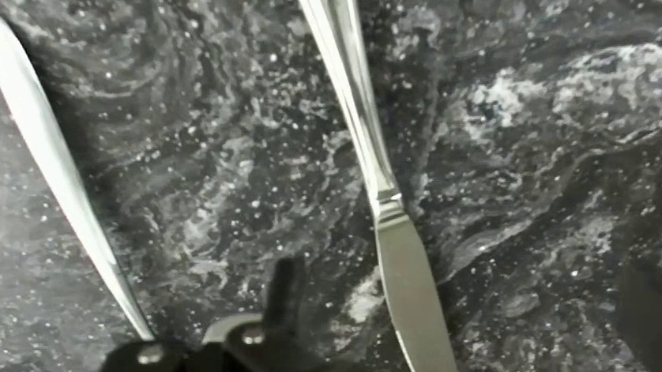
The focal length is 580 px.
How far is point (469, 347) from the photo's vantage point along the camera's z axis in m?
0.242

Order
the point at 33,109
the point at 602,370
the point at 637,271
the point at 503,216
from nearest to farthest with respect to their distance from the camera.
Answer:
the point at 637,271 < the point at 33,109 < the point at 503,216 < the point at 602,370

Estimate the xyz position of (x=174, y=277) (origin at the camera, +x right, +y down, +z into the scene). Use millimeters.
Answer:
(-60, 35, 224)

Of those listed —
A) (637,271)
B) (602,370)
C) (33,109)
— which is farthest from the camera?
(602,370)

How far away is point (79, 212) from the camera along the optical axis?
0.205m

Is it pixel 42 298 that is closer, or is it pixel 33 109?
pixel 33 109

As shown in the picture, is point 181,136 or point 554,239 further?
point 554,239

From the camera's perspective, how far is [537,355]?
0.804 feet

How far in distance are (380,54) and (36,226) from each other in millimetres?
137

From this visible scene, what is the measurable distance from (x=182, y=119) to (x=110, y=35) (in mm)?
34

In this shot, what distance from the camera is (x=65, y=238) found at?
0.216m

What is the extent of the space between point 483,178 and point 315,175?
63 millimetres

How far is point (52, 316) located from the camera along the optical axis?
0.747 ft

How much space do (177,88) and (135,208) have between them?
0.047m

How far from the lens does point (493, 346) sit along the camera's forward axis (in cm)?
24.2

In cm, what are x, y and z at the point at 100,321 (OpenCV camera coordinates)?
(-9.1, 5.4, 23.0)

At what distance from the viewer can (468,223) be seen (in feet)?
0.724

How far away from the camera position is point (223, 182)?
0.211 m

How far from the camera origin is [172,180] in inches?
8.26

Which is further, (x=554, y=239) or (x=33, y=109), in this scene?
(x=554, y=239)

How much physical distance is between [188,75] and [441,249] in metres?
0.113

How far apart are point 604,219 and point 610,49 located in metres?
0.066

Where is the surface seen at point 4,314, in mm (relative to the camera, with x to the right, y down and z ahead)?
(-126, 50, 227)
